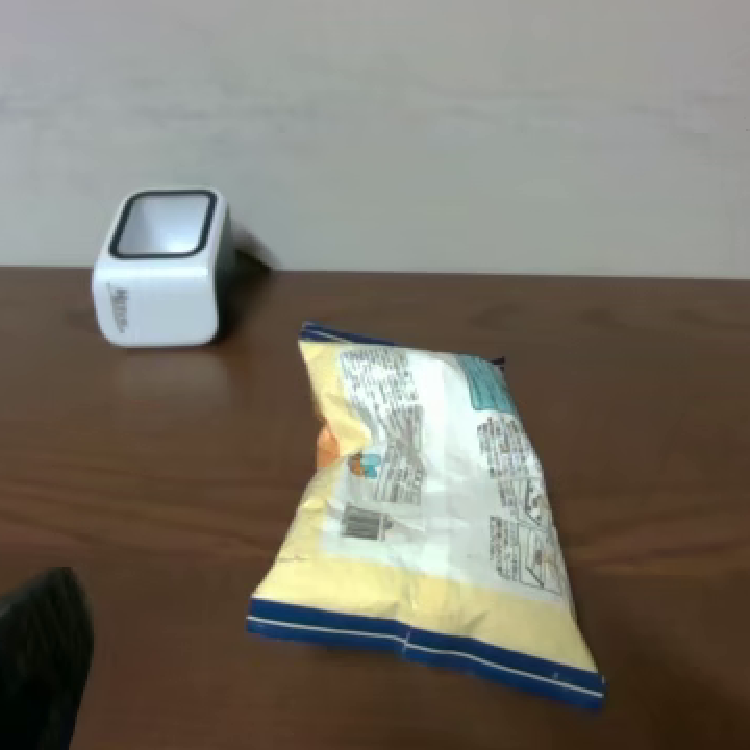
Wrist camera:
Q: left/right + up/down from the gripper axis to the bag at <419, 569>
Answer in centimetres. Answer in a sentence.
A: In the gripper's own frame, pointing the fingers straight at the bag at <419, 569> calls for a shift of 0.1 centimetres left and 9.7 centimetres down.
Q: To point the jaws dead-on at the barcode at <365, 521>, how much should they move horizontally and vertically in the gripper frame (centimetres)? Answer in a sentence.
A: The sideways and vertical offset from the gripper's axis to the barcode at <365, 521> is 2.3 centimetres left and 9.4 centimetres down.
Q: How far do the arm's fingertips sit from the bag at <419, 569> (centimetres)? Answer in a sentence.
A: The distance separating the bag from the fingertips is 15.7 centimetres.
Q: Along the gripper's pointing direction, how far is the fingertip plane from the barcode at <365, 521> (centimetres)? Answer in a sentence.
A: The gripper's remaining advance to be level with the barcode at <365, 521> is 14.7 centimetres.
